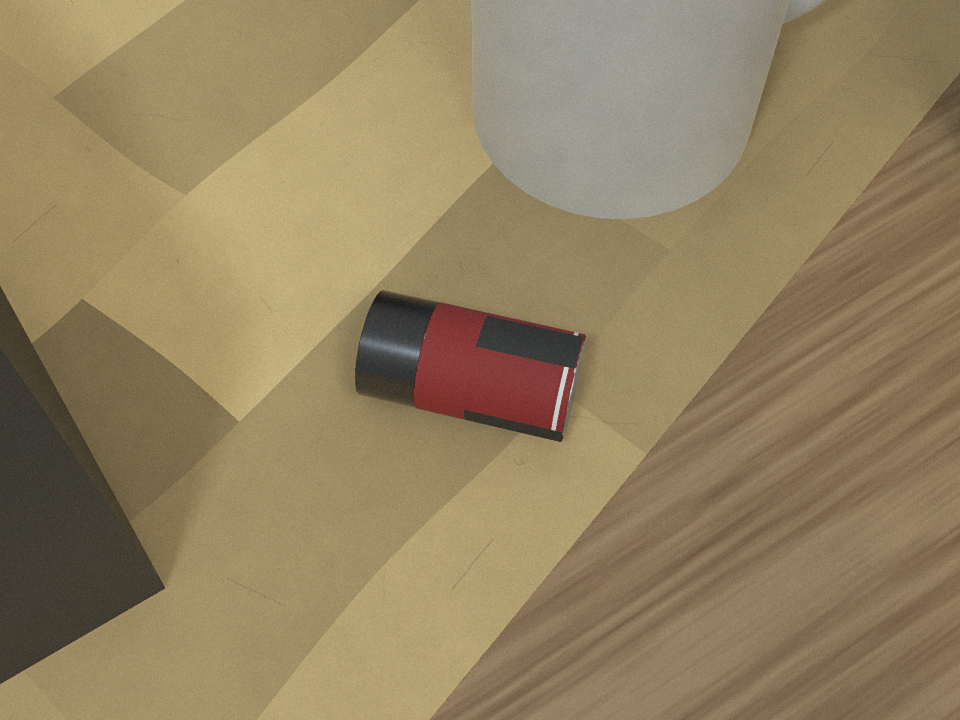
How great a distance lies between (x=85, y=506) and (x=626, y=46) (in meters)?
0.150

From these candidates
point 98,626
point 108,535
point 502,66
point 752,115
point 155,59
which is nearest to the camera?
point 108,535

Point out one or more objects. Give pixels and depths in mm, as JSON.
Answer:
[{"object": "battery", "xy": [469, 364], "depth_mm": 276}]

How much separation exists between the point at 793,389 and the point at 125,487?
0.537 ft

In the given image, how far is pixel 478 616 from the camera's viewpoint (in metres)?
0.272

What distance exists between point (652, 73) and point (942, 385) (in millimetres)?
107

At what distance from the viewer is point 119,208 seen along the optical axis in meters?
0.328

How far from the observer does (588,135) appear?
0.979 feet

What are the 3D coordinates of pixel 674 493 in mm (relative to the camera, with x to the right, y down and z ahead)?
(46, 32, 288)

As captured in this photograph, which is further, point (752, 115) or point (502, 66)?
point (752, 115)

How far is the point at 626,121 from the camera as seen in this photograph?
11.48 inches

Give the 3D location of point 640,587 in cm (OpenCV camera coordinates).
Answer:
(3.6, 5.2, 27.7)

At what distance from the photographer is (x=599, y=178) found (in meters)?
0.312

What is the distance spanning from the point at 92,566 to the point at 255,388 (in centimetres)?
6.7

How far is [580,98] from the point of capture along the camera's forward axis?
0.288 meters

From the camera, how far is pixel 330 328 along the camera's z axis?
30.9cm

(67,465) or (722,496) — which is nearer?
(67,465)

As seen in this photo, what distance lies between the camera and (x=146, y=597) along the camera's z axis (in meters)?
0.273
